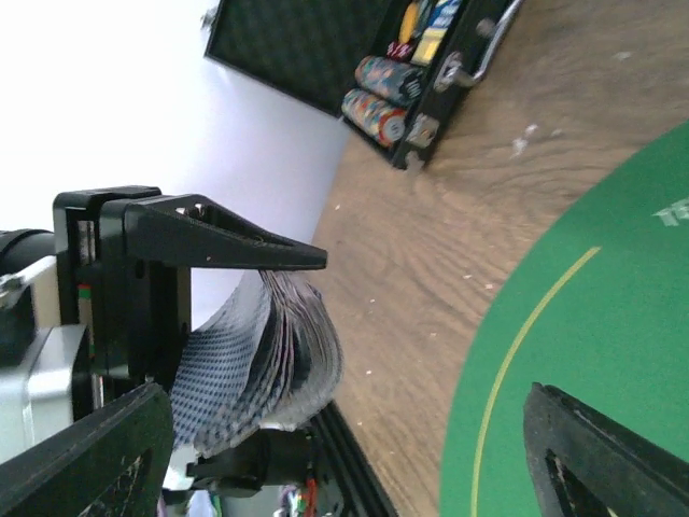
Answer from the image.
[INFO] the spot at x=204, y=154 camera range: 25.2 inches.
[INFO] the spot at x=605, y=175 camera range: 10.5 inches.
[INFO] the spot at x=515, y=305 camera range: 12.0 inches.
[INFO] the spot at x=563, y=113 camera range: 12.0 inches.
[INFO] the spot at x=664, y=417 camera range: 8.3 inches.
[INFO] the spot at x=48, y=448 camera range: 2.6 inches.
